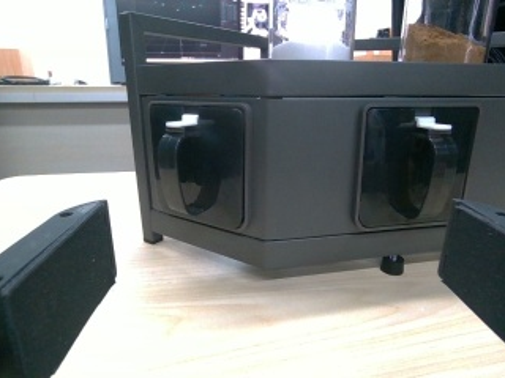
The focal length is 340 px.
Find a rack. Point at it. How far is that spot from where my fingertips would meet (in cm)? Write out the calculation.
Where the fingertips would meet: at (272, 212), depth ≈ 11.4 cm
Rack: at (319, 158), depth ≈ 17.9 cm
Forward = object depth - fingertip depth = 17.9 - 11.4 = 6.5 cm
Right of the fingertips ≈ 3.0 cm
Down from the fingertips ≈ -2.4 cm
Straight-line distance = sqrt(forward^2 + right^2 + down^2) = sqrt(6.5^2 + 3.0^2 + (-2.4)^2) = 7.6 cm
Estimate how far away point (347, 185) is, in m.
0.188
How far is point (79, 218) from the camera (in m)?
0.081
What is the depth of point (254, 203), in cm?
18.2
